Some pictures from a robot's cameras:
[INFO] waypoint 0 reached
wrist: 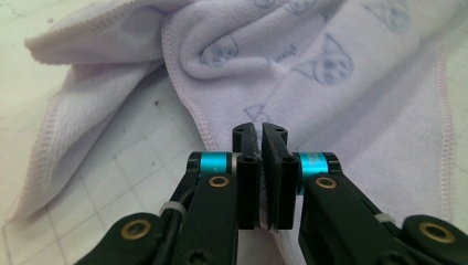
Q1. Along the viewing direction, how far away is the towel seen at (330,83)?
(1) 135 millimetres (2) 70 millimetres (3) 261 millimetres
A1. 1

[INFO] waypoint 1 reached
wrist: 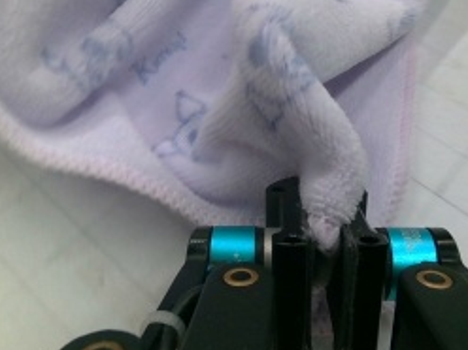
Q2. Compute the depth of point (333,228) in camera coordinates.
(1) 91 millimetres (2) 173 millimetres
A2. 1

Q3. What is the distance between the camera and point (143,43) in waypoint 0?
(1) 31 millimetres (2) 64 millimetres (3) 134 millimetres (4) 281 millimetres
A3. 3

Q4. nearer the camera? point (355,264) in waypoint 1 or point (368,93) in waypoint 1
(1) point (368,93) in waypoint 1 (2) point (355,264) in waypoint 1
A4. 2

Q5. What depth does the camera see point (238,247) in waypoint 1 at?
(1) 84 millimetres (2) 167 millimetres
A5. 1

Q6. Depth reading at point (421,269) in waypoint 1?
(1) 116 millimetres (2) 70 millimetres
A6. 2

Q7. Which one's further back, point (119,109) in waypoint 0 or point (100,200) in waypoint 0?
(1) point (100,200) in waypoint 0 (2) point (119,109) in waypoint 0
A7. 2

